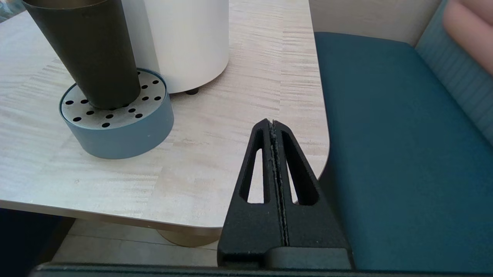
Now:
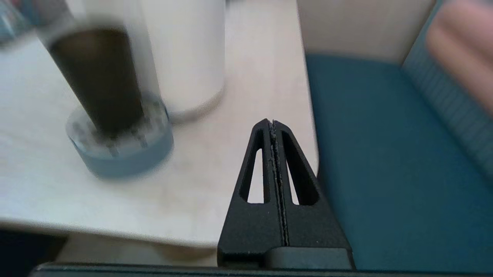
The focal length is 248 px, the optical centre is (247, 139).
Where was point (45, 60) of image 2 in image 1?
[41, 39]
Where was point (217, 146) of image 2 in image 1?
[220, 125]
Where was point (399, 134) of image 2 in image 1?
[411, 118]
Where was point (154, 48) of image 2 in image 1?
[151, 16]
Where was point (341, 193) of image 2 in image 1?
[350, 179]
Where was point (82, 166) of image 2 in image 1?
[77, 146]
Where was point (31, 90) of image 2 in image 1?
[26, 69]
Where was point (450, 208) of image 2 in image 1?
[465, 195]
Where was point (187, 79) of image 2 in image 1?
[188, 52]
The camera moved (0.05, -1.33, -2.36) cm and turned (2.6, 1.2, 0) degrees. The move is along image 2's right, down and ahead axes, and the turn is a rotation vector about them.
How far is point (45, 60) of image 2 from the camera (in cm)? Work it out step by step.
Same point in image 1: (41, 39)
Lens distortion: small
Corrected for the turn = (41, 39) rotated by (-2.6, -1.2, 0) degrees = (36, 50)
Shift in y = 50 - 60 = -10 px
Pixels from centre = 50 - 139 = -89 px
Depth = (focal length × move down - pixels from centre × move ahead) / shift = (248 × (-1.33) - (-89) × (-2.36)) / (-10) = (-329.84 - 210.04) / (-10) = -539.88 / (-10) = 54.0 cm
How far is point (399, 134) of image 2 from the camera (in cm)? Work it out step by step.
Same point in image 1: (411, 118)
Lens distortion: small
Corrected for the turn = (411, 118) rotated by (-2.6, -1.2, 0) degrees = (403, 130)
Shift in x = 403 - 399 = 4 px, too small to triangulate
Depth by eye ≈ 81.9 cm
